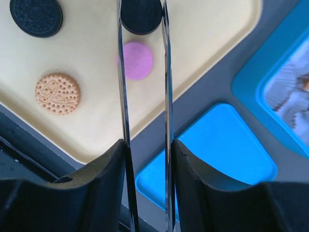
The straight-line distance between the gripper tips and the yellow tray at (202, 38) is 0.162 meters.
